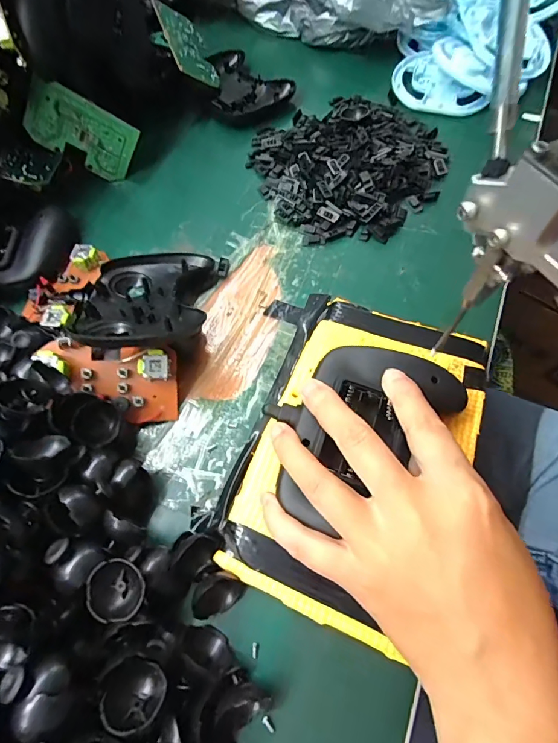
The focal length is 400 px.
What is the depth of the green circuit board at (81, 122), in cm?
36.7
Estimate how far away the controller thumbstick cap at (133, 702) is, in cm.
17.8
